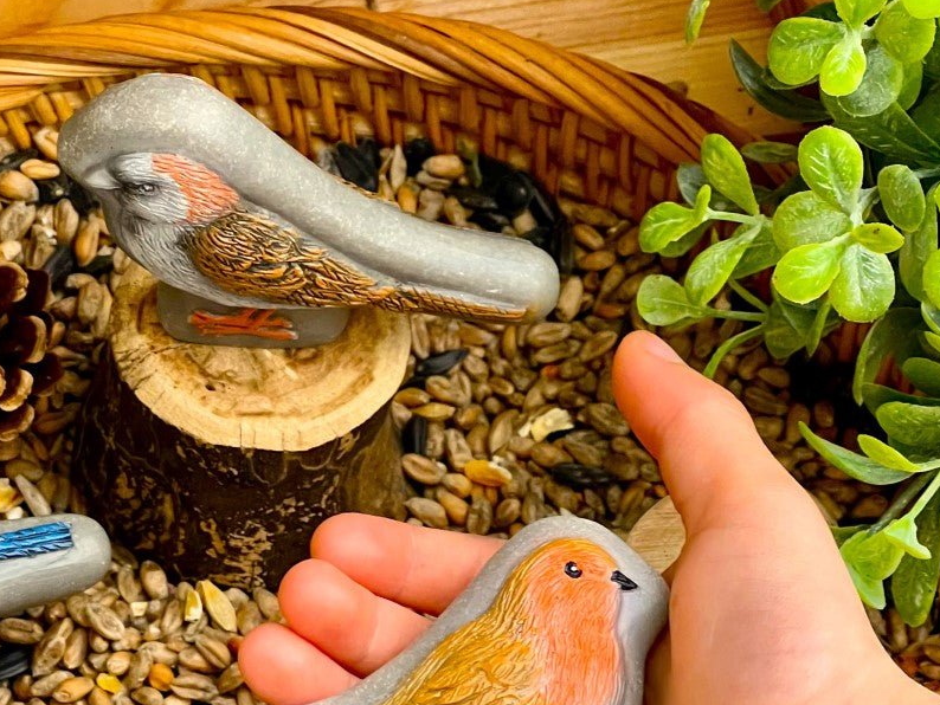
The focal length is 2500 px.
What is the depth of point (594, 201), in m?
0.45
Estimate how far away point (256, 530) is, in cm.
41.6
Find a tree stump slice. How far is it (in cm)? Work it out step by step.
Position in the image: (237, 441)
Endpoints: (77, 456), (393, 427)
Span in the image = sqrt((393 - 77)^2 + (456 - 427)^2) = 317 px
Actual span ≈ 5.1 cm
Depth = focal length * actual span / span in the image = 2500 * 5.1 / 317 = 40.2 cm
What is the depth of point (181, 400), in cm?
39.3
